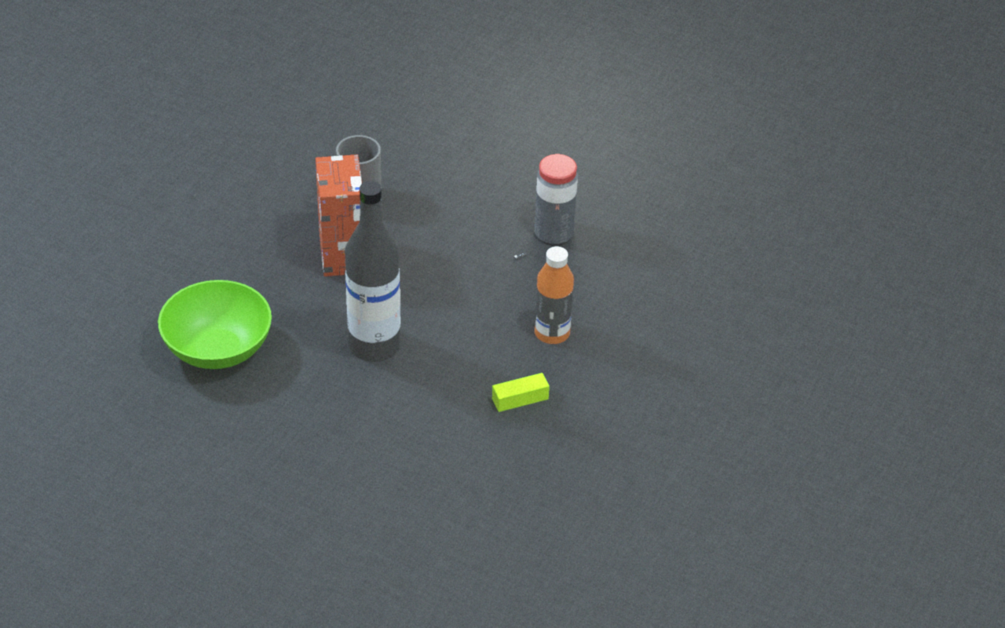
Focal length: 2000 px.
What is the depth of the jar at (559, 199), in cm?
295.0
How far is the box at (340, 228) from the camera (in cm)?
306.8
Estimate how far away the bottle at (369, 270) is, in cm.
279.2
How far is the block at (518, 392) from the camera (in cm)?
286.2
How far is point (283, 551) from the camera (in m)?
2.642
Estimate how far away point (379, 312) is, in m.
2.825
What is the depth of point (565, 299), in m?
2.871
